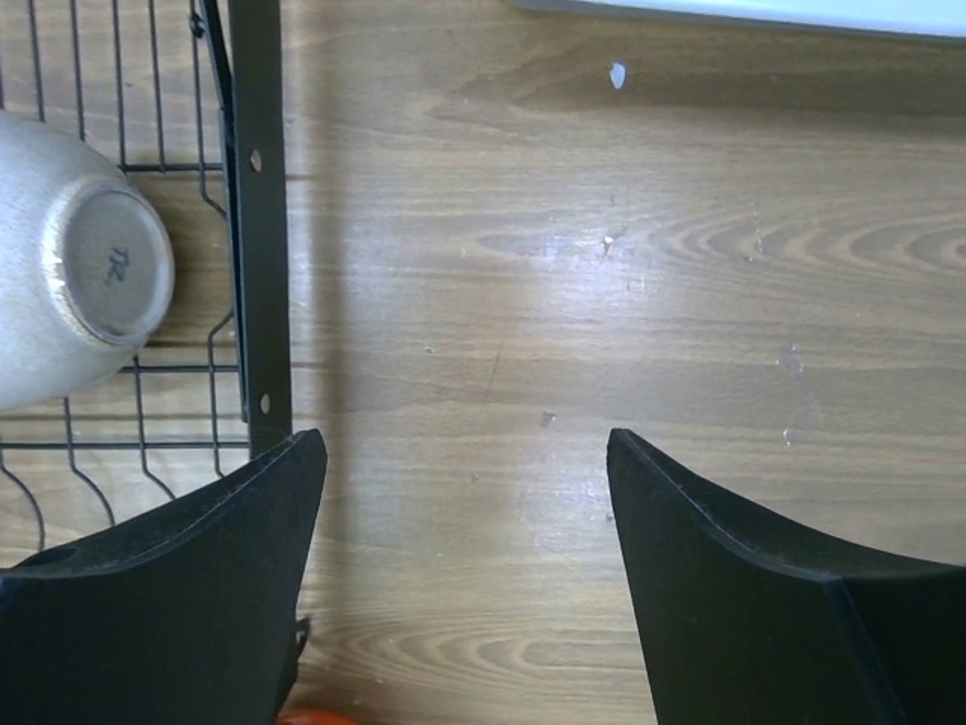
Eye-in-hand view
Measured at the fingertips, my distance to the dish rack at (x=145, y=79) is 0.250 m.
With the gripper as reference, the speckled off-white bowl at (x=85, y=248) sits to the left.
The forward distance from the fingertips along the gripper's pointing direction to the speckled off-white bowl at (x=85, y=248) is 0.077 m.
